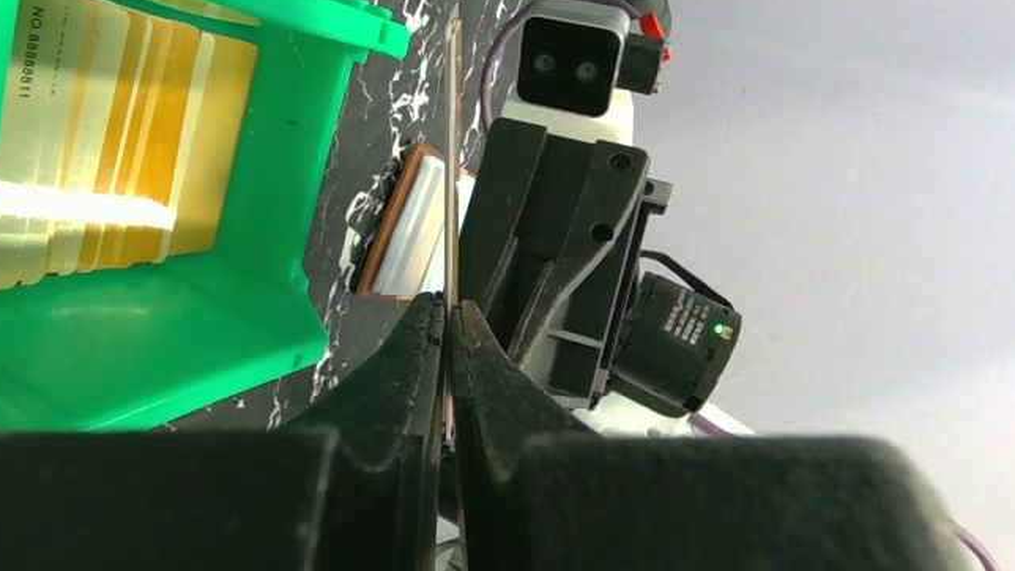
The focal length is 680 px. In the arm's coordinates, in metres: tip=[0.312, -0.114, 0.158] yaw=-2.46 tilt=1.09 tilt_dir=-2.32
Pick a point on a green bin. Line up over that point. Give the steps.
Green bin: at (103, 349)
Going straight down, the gripper lands at: (52, 143)
Error right in the image ≈ -0.029 m (measured in the arm's xy plane; from this camera angle, the point appears right of the landing spot)
Error up in the image ≈ -0.041 m
Image right, in the arm's axes = (cos(yaw), sin(yaw)) = (cos(-2.46), sin(-2.46)) = (-0.777, -0.630)
Image up, in the arm's axes = (-sin(yaw), cos(yaw)) = (0.630, -0.777)
Move = error right × image right + error up × image up = -0.029 × (-0.777, -0.630) + (-0.041) × (0.630, -0.777) = (-0.003, 0.050) m
Target = tip + move = (0.312, -0.114) + (-0.003, 0.050) = (0.309, -0.064) m
Distance to move = √((-0.003)² + 0.050²) = 0.050 m
Lined up to begin with (within 0.02 m)? 0.050 ≥ 0.02, so no
